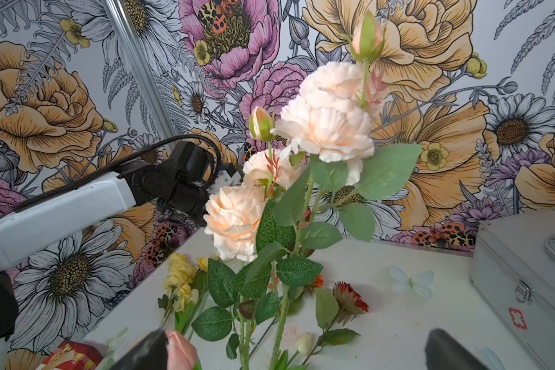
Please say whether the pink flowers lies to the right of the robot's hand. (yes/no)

yes

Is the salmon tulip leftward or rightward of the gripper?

left

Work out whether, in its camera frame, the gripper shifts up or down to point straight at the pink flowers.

up

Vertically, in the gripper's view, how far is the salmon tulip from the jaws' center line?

down by 6.2 inches

